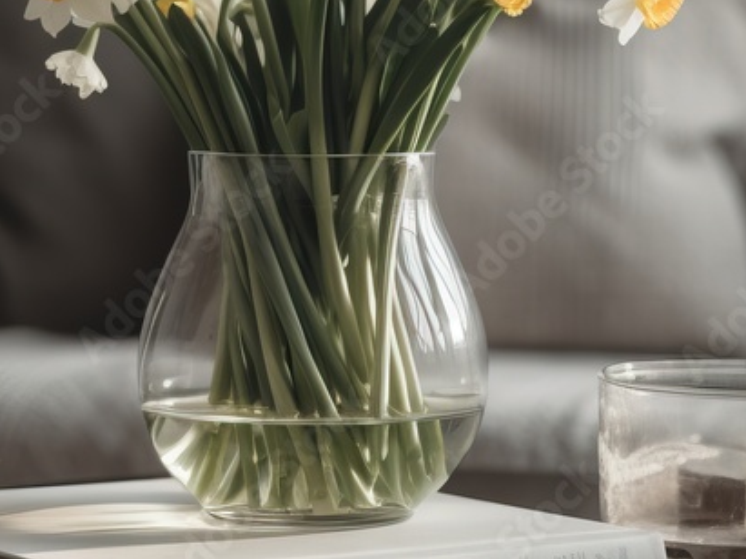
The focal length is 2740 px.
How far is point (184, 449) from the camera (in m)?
1.362
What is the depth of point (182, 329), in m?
1.367
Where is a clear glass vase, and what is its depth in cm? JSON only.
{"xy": [313, 342], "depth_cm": 134.3}
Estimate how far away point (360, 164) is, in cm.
134.5
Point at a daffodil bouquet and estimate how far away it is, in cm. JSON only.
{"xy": [309, 77], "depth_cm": 134.8}
